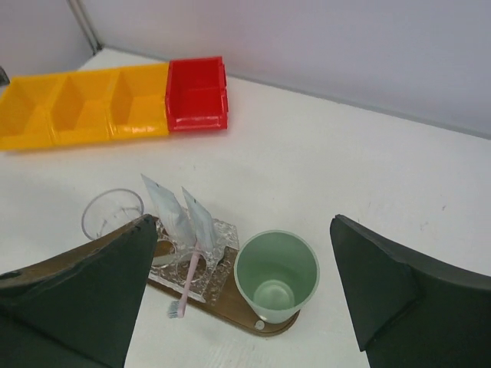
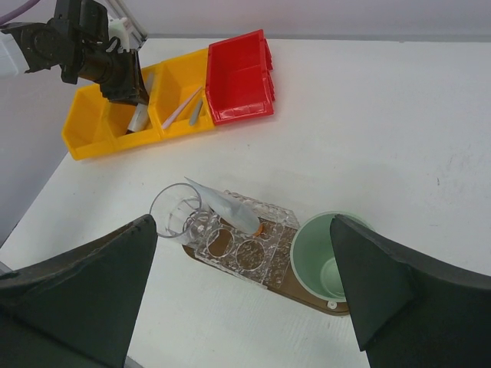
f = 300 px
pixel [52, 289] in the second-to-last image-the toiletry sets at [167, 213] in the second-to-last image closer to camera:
pixel [52, 289] in the second-to-last image
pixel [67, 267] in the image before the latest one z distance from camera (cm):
8.1
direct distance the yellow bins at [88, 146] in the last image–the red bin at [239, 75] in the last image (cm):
37.1
